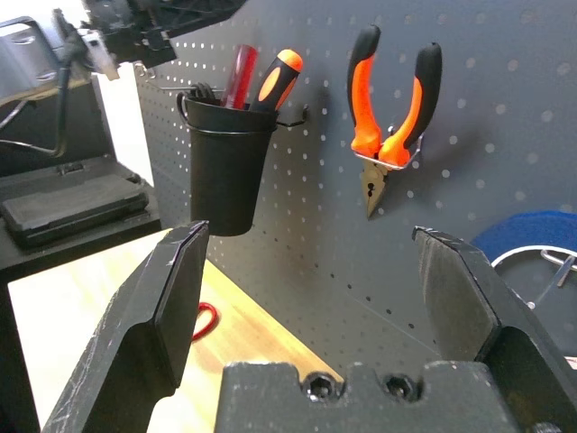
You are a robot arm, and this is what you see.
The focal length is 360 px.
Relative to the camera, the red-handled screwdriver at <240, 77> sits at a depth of 0.307 m.
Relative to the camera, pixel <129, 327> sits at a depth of 0.076 m.
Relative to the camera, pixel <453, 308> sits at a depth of 0.096 m.
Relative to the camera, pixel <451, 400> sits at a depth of 0.057 m.
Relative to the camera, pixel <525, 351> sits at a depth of 0.074 m.
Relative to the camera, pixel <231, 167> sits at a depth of 0.312 m.
